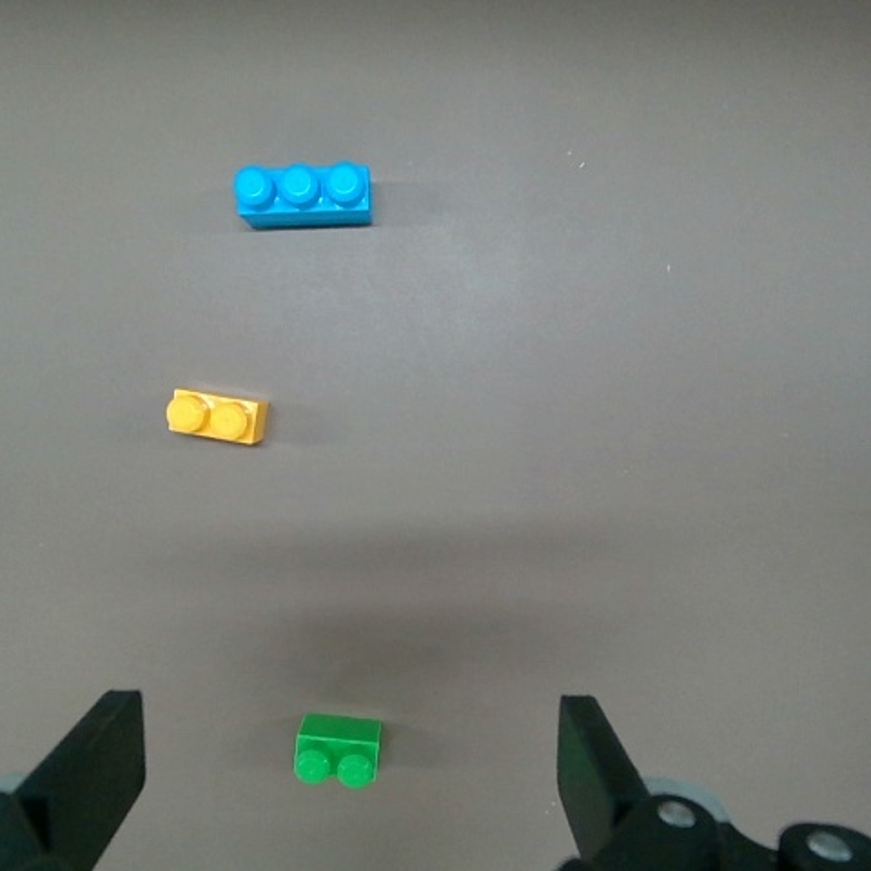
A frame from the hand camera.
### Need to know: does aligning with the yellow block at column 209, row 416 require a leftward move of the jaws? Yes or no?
yes

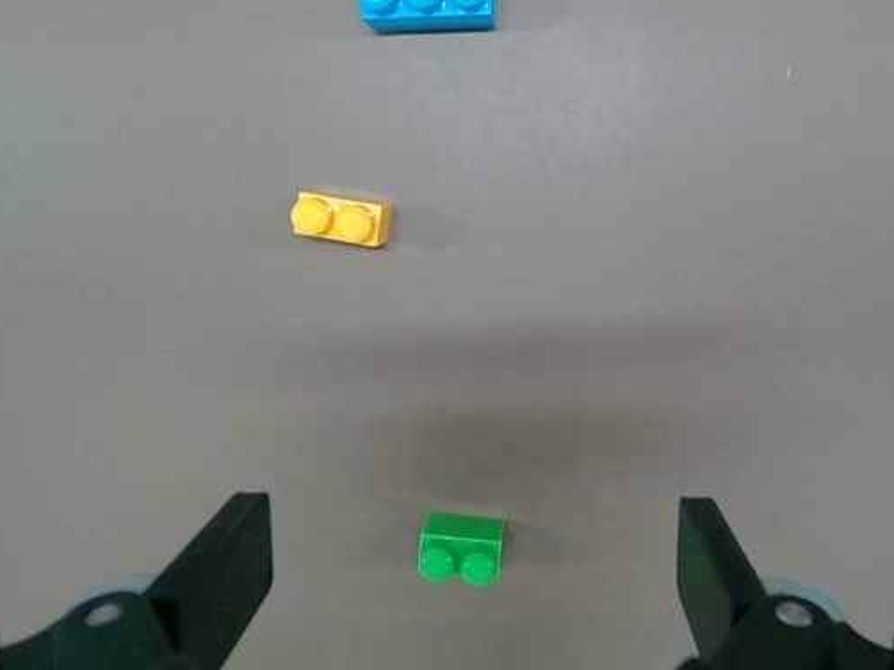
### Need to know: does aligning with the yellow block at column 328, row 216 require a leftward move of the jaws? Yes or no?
yes

